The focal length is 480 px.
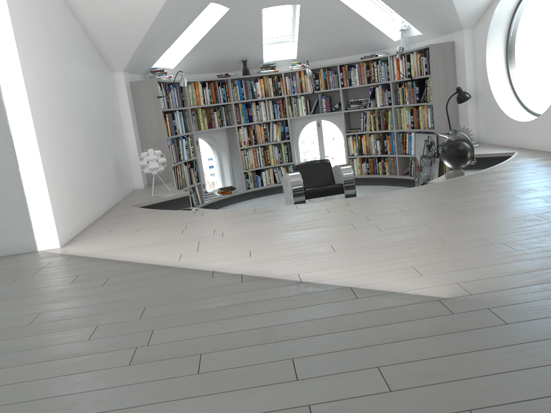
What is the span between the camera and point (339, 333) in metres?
1.74

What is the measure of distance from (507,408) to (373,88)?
6.86m

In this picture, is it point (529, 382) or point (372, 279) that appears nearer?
point (529, 382)

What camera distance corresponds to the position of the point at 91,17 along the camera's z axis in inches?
188

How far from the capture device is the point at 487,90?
5.99m

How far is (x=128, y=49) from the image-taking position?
5419mm

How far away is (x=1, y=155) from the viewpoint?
3.41 m

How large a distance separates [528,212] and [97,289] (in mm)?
2568

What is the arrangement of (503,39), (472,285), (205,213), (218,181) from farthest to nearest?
1. (218,181)
2. (503,39)
3. (205,213)
4. (472,285)

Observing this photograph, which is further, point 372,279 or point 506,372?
point 372,279

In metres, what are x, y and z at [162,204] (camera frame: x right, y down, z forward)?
(-1.23, 0.13, 5.19)

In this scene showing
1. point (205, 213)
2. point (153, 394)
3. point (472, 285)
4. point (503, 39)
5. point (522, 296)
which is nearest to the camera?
point (153, 394)

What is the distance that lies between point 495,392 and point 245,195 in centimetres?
687

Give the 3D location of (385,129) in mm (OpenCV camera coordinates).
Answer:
(1770, -1012, 7672)

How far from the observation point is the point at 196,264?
9.00ft

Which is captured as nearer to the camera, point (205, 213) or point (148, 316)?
point (148, 316)

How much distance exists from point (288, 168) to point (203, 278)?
19.8 feet

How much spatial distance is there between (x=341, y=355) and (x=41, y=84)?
3177mm

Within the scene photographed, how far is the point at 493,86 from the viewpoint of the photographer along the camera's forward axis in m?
5.91

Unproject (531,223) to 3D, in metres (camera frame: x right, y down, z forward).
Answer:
(1.45, 0.18, 2.71)

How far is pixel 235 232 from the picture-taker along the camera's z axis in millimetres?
3346

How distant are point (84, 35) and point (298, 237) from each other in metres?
3.40

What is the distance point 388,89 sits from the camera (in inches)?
293
